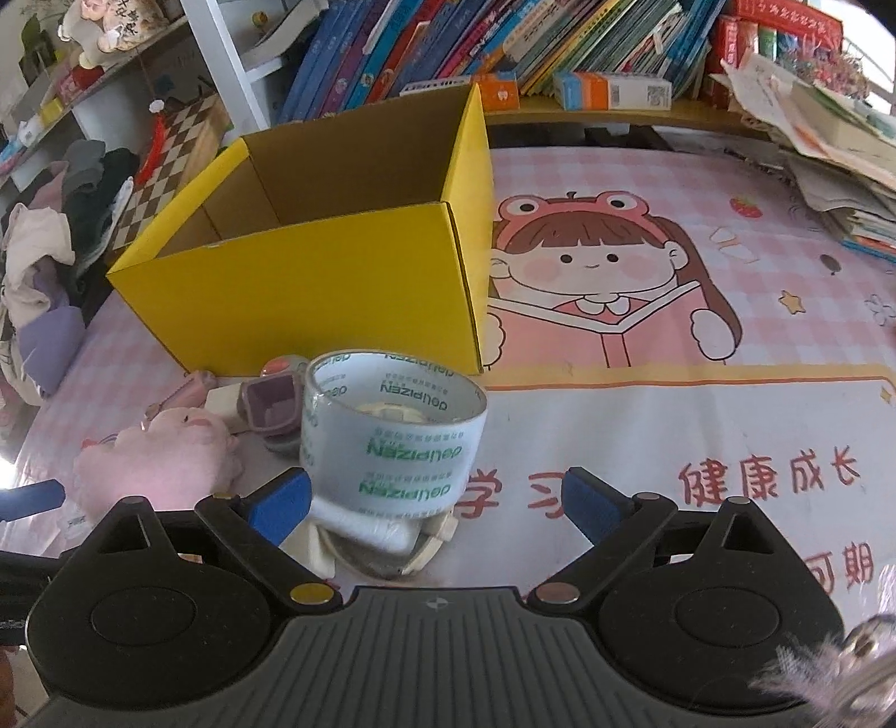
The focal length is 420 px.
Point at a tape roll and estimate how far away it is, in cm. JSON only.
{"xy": [390, 425], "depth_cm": 14.9}
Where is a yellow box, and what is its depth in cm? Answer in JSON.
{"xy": [346, 231], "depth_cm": 17.5}
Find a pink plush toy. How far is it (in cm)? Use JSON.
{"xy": [178, 461], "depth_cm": 19.3}
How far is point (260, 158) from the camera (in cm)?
35.5
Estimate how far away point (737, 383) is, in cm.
20.8
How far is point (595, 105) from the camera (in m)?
0.397
